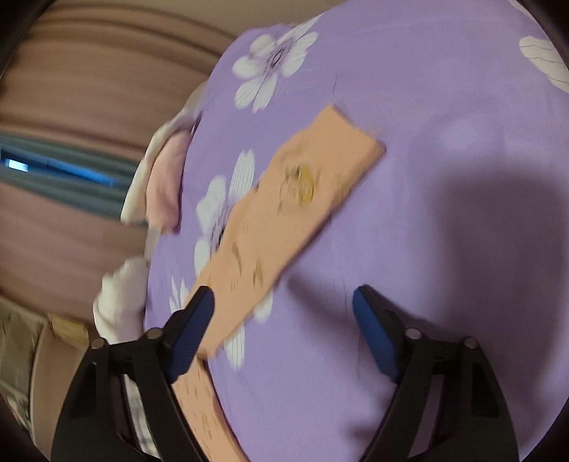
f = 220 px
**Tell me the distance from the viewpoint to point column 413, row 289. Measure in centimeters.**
8.7 cm or so.

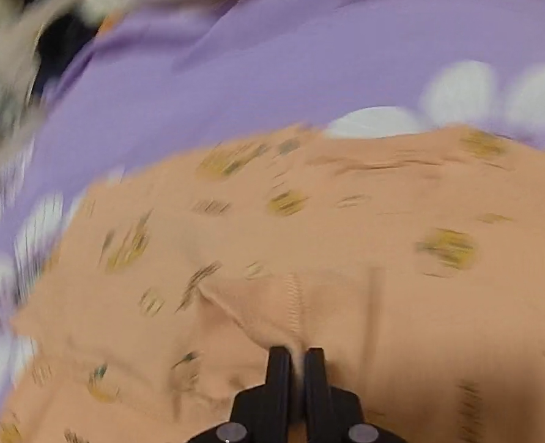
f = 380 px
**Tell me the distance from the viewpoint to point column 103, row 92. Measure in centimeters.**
41.4 cm or so.

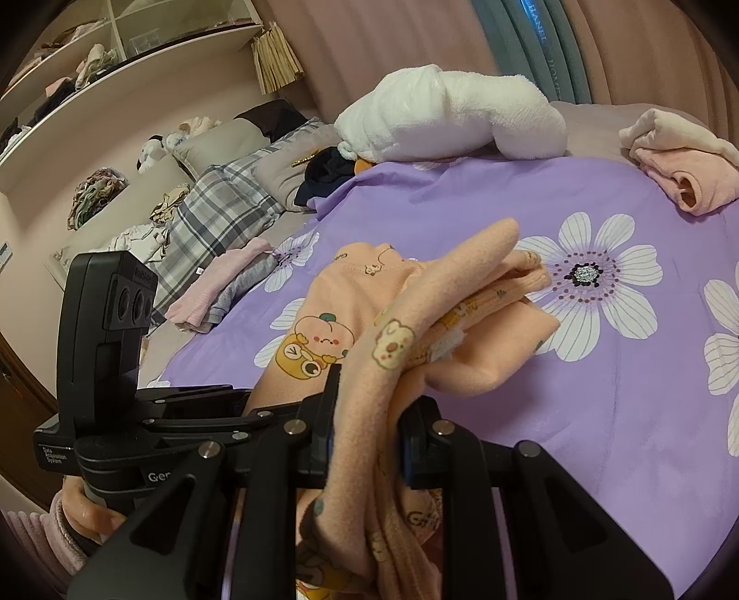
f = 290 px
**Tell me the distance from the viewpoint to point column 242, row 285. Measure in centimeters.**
56.3 cm or so.

